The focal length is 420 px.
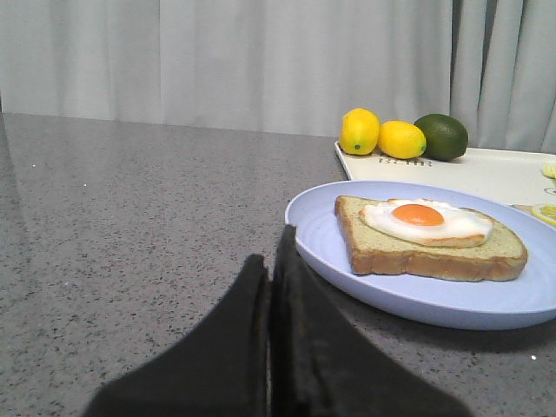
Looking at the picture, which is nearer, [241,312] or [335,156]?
[241,312]

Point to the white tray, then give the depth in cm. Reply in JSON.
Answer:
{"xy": [469, 174], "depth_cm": 60.3}

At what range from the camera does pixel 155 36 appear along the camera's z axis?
0.71 metres

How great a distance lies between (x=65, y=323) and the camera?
0.25 meters

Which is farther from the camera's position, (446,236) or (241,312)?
(446,236)

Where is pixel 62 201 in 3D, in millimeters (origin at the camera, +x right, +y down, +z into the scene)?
(-211, 12, 418)

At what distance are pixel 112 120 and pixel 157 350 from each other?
62.6 cm

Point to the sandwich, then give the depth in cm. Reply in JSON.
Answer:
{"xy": [431, 237], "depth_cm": 32.1}

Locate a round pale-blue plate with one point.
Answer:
[417, 294]

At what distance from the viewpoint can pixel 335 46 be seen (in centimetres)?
72.6

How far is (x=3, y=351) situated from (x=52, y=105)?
0.64 meters

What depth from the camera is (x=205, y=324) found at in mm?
82

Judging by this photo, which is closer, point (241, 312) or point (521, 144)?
point (241, 312)

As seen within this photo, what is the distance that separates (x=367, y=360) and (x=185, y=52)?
72.3cm

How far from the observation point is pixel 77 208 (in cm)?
40.4

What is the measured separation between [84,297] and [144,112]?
0.54m

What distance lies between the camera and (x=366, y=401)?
5.6cm

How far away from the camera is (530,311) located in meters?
0.24

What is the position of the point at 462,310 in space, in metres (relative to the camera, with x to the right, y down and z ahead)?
(0.100, 0.066, 0.234)

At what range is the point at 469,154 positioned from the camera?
2.308 feet
